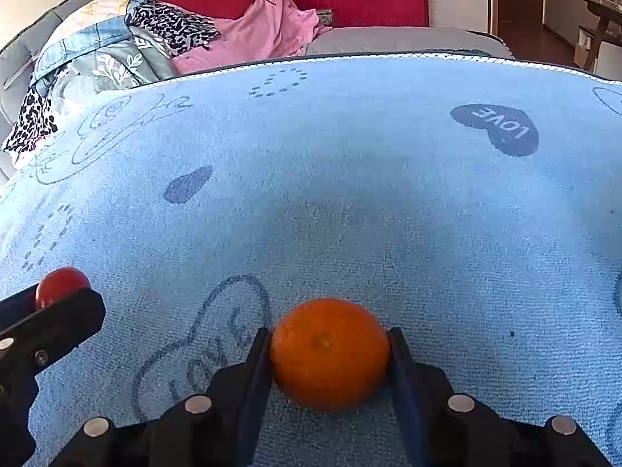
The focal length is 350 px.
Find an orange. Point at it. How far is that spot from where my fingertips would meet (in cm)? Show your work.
Where the fingertips would meet: pixel (329, 348), depth ≈ 12.9 cm
Orange: pixel (331, 354), depth ≈ 9.8 cm
Ahead = object depth - fingertip depth = 9.8 - 12.9 = -3.1 cm
Right of the fingertips ≈ 0.0 cm
Down from the fingertips ≈ -0.7 cm
Straight-line distance = √(ahead² + right² + down²) = √((-3.1)² + 0.0² + (-0.7)²) = 3.2 cm
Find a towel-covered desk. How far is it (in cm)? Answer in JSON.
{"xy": [444, 232], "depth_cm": 15.8}
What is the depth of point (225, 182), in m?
0.207
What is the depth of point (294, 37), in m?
1.587
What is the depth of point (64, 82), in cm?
71.8
